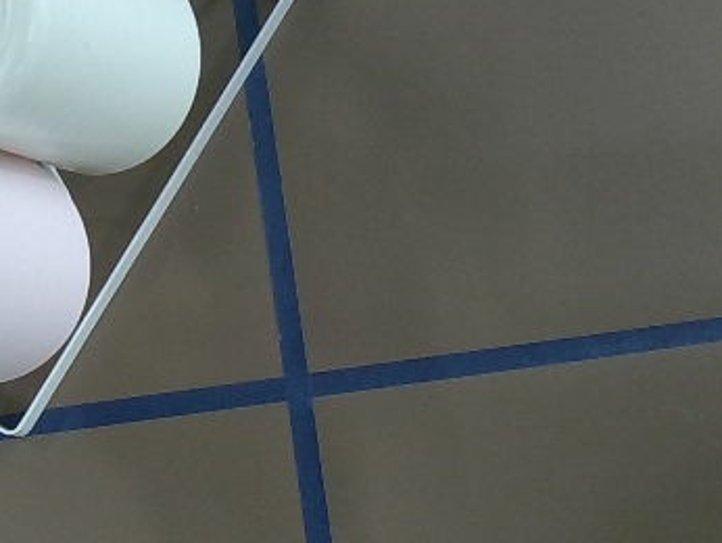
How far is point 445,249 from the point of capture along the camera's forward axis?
15.94 inches

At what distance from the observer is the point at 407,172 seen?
0.41m

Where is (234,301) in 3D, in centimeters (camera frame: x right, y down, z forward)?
(-5.2, 1.2, 39.4)

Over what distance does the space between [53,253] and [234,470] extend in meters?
0.14

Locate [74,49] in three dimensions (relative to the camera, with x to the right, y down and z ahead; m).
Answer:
(-0.075, -0.058, 0.256)

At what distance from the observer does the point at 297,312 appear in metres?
0.40

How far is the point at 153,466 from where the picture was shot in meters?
0.38

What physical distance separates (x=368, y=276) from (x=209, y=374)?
0.08 metres

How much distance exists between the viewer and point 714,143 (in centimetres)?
42.2

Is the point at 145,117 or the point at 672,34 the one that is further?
the point at 672,34

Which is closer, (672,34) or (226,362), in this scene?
(226,362)

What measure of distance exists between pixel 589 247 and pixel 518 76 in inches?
3.11

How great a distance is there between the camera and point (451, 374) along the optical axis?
0.39 m

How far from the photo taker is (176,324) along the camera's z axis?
0.39 m

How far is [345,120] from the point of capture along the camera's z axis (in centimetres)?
41.4

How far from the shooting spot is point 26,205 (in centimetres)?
27.2

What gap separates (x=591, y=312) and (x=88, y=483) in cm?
21.4

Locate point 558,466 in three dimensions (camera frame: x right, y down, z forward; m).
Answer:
(0.078, 0.078, 0.388)

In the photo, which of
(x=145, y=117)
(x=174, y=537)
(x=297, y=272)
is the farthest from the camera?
(x=297, y=272)

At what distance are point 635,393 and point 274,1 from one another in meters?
0.22

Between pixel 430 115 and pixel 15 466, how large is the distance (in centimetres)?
22.3

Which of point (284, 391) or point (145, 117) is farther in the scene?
point (284, 391)

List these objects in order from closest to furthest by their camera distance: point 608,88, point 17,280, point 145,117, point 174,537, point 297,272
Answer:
point 17,280 < point 145,117 < point 174,537 < point 297,272 < point 608,88
